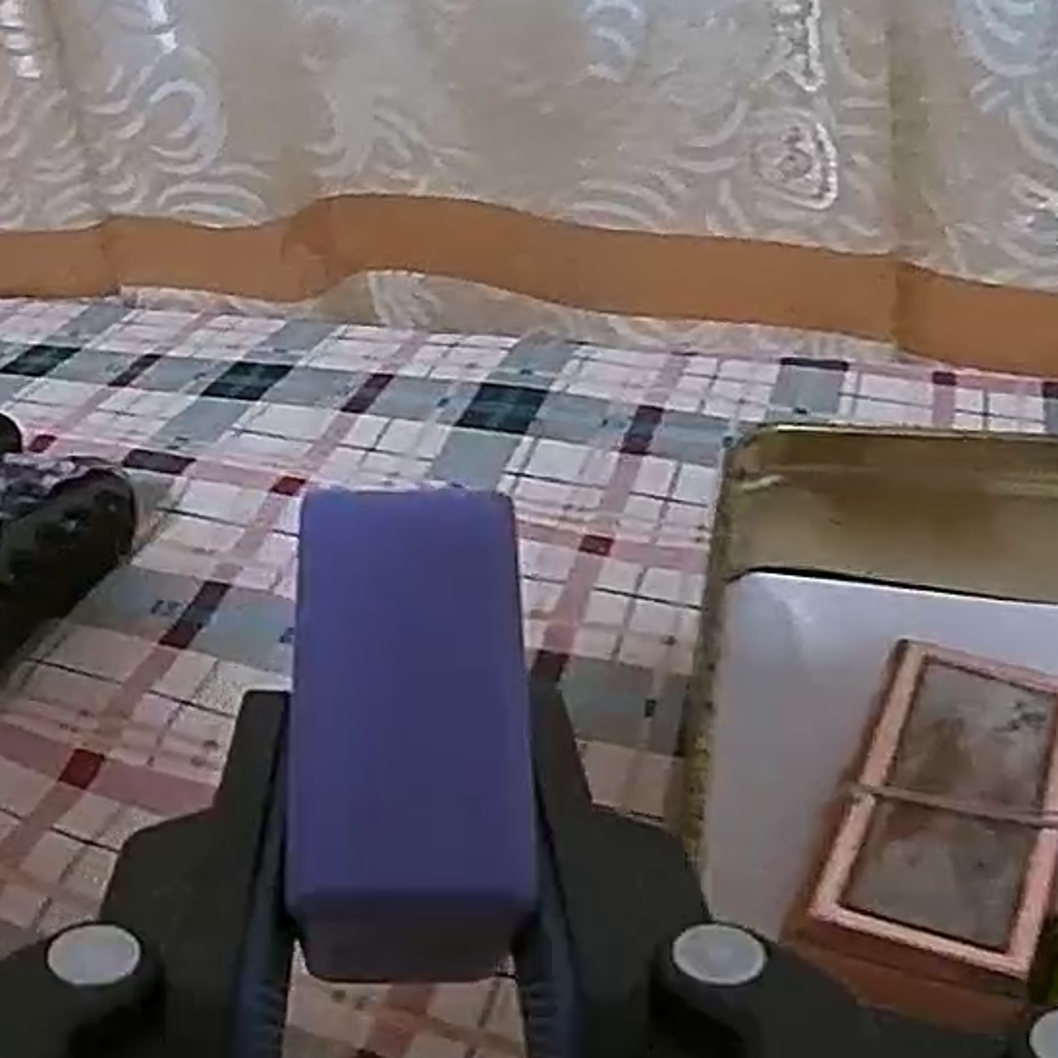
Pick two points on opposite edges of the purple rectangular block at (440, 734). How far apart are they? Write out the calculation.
True size ≈ 1.9 cm
Endpoints: (288, 734), (528, 734)
Apparent size = 528 - 288 = 240 px
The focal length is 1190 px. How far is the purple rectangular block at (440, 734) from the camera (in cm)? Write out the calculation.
Distance = focal length * true size / apparent size = 1190 * 1.9 / 240 = 9.4 cm
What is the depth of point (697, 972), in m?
0.076
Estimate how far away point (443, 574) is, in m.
0.102
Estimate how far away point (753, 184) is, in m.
0.348
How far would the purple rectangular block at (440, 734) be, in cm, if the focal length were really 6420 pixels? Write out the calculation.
Distance = focal length * true size / apparent size = 6420 * 1.9 / 240 = 50.8 cm
